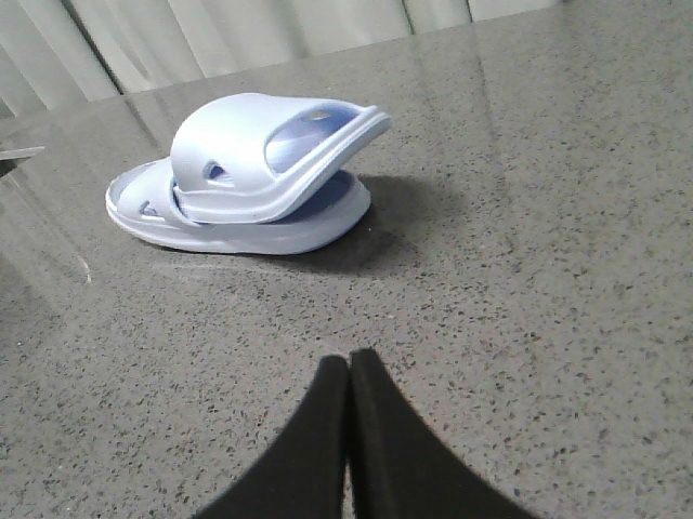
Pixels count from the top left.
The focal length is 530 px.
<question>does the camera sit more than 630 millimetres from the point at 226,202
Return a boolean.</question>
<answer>false</answer>
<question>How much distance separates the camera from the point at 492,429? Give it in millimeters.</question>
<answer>203 millimetres</answer>
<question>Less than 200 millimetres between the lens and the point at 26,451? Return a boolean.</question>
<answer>false</answer>
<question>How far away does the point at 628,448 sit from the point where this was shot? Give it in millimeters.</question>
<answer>181 millimetres</answer>
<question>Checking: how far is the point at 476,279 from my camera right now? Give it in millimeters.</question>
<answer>270 millimetres</answer>
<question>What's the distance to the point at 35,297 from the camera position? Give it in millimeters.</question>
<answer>435 millimetres</answer>
